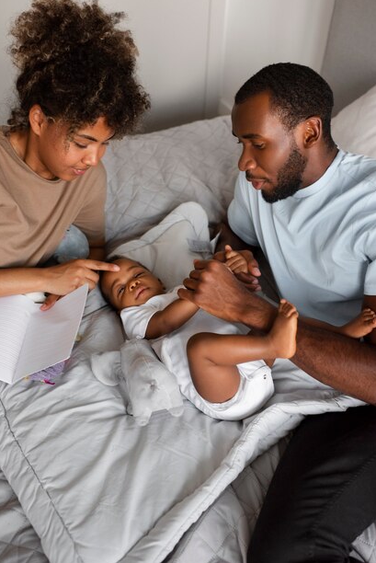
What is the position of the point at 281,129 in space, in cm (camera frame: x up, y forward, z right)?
(35, 126, 21)

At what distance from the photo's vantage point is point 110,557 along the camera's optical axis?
1071mm

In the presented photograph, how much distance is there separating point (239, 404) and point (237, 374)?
0.07 metres

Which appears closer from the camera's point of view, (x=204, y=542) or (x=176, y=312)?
(x=204, y=542)

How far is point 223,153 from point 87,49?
0.93 meters

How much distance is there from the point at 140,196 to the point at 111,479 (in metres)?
1.01

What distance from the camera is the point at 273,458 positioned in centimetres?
127

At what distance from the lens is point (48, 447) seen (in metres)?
1.24

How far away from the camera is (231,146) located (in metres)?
2.12

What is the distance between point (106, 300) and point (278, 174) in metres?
0.65

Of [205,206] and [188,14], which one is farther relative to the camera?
[188,14]

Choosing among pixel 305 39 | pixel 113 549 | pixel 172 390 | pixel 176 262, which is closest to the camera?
pixel 113 549

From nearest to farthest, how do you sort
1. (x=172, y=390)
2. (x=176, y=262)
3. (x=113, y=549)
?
(x=113, y=549) → (x=172, y=390) → (x=176, y=262)

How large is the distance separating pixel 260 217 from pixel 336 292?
0.29 meters

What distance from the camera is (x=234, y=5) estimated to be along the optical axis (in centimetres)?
259

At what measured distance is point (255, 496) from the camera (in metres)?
1.21

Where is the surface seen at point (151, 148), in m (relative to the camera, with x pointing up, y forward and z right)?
(0.50, 2.08, -0.14)

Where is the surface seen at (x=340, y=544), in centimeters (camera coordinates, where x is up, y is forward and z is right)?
(-52, 108, 30)

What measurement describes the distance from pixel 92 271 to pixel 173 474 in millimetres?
581

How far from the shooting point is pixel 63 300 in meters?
1.46

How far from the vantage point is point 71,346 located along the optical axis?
4.32 feet

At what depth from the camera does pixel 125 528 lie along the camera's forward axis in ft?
3.62

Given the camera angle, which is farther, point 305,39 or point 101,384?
point 305,39
